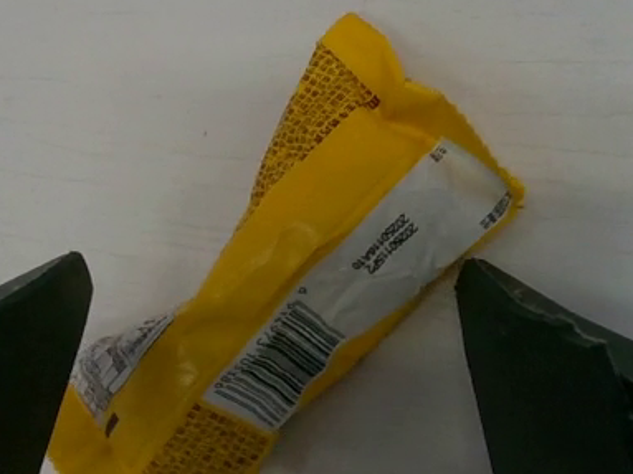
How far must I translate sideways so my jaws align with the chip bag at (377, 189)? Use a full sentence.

Taken left-right from the claw, the chip bag at (377, 189) is located 22 millimeters right.

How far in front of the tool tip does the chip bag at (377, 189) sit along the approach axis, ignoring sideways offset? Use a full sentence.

The forward distance from the fingertips along the approach axis to the chip bag at (377, 189) is 6 millimeters.

